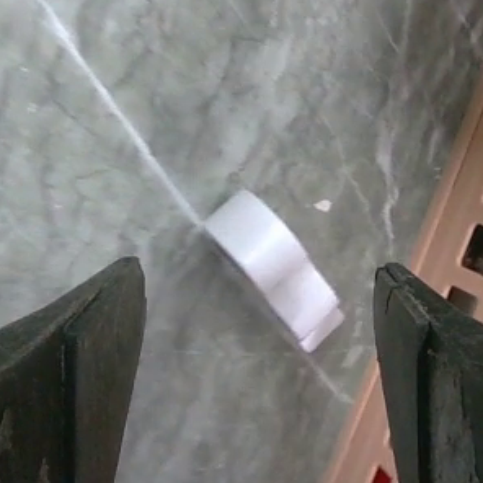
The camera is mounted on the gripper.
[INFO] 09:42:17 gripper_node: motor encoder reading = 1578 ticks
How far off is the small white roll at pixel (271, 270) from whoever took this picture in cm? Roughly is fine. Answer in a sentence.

The camera is 16 cm from the small white roll at pixel (271, 270).

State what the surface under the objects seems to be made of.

Veined stone, like marble

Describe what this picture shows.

Two dark gripper fingers are above a grey-green veined surface with a small white roll-like object between them and part of an orange-brown item with openings at the right edge.

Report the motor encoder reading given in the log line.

1578 ticks

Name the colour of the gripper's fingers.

The gripper's fingers are black.

